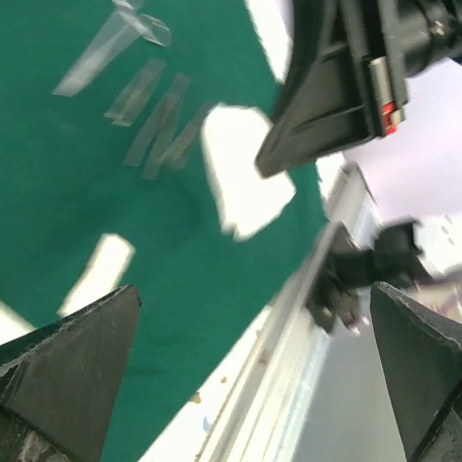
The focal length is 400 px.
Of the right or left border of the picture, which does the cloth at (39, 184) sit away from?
right
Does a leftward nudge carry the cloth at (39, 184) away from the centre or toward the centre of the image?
away from the centre
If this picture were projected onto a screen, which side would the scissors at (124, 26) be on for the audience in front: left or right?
left
